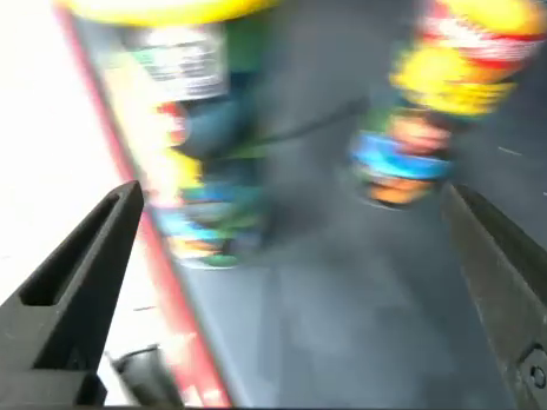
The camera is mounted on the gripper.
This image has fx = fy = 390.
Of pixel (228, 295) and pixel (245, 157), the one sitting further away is pixel (228, 295).
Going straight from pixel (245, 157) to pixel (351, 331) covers 6.2 in.
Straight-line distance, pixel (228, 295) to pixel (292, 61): 9.5 in.
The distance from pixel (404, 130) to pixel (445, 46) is 2.4 in.
